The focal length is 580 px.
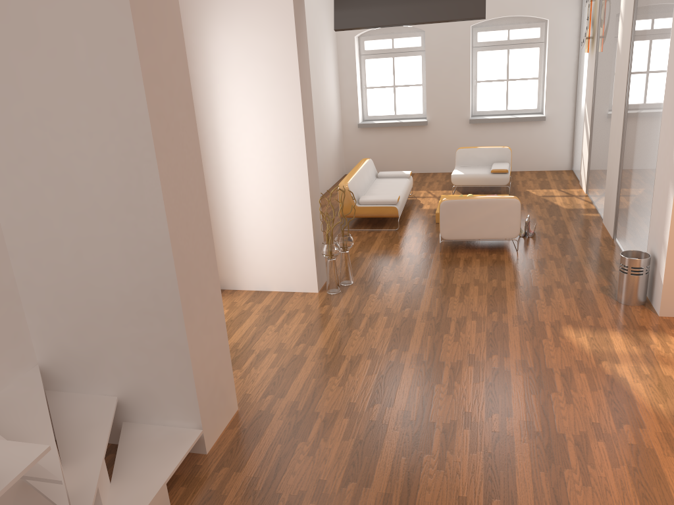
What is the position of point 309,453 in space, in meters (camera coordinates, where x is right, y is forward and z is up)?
(-0.17, 3.65, -1.26)

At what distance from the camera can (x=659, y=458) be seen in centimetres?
339

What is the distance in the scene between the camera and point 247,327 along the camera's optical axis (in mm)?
5427

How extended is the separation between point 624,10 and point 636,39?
2.45 ft

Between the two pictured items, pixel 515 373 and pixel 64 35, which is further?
pixel 515 373

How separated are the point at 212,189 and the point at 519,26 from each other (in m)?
7.19

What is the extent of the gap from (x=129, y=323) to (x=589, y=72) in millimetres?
8067

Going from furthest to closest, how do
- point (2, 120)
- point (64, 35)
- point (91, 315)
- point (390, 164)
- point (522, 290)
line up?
1. point (390, 164)
2. point (522, 290)
3. point (91, 315)
4. point (2, 120)
5. point (64, 35)

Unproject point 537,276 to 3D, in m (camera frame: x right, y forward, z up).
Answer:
(2.09, 6.09, -0.25)

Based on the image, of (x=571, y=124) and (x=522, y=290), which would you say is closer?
(x=522, y=290)

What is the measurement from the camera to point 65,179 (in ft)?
10.8

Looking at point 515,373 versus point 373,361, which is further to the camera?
point 373,361

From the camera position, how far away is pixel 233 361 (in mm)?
4830

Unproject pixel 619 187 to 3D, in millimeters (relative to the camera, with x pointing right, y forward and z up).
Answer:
(3271, 6769, 752)

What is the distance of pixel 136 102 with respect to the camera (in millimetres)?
3015

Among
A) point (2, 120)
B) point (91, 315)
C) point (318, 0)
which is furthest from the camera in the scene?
point (318, 0)

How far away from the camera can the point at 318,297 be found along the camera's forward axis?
235 inches

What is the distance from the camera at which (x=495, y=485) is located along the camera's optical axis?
10.8ft

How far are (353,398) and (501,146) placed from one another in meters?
6.81

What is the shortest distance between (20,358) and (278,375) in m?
1.80

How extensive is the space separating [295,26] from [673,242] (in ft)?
12.2

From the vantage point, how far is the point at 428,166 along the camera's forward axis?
11319 millimetres

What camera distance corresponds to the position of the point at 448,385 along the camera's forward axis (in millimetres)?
4268
